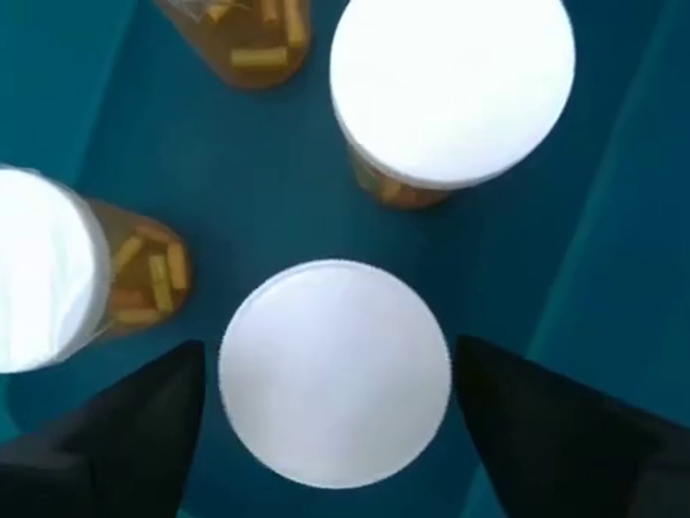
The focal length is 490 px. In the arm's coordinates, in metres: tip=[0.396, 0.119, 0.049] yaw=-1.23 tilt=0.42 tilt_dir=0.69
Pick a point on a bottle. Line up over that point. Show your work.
Bottle: at (333, 394)
Spot straight below the gripper: (326, 360)
Error right in the picture ≈ 0.002 m
Error up in the picture ≈ -0.004 m
Picture right, in the arm's axes = (cos(yaw), sin(yaw)) = (cos(-1.23), sin(-1.23)) = (0.334, -0.942)
Picture up, in the arm's axes = (-sin(yaw), cos(yaw)) = (0.942, 0.334)
Move = error right * picture right + error up * picture up = 0.002 * (0.334, -0.942) + (-0.004) * (0.942, 0.334) = (-0.003, -0.003) m
New position = tip + move = (0.396, 0.119) + (-0.003, -0.003) = (0.393, 0.116) m
Distance to move = sqrt((-0.003)^2 + (-0.003)^2) = 0.004 m
Already lined up (within 0.02 m)? 0.004 < 0.02, so yes
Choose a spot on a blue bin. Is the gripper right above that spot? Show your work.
Blue bin: at (653, 225)
Spot straight below the gripper: (326, 360)
Error right in the picture ≈ 0.085 m
Error up in the picture ≈ 0.033 m
Picture right, in the arm's axes = (cos(yaw), sin(yaw)) = (cos(-1.23), sin(-1.23)) = (0.334, -0.942)
Picture up, in the arm's axes = (-sin(yaw), cos(yaw)) = (0.942, 0.334)
Move = error right * picture right + error up * picture up = 0.085 * (0.334, -0.942) + 0.033 * (0.942, 0.334) = (0.059, -0.069) m
New position = tip + move = (0.396, 0.119) + (0.059, -0.069) = (0.455, 0.050) m
Distance to move = sqrt(0.059^2 + (-0.069)^2) = 0.091 m
Lined up (within 0.02 m)? 0.091 >= 0.02, so no
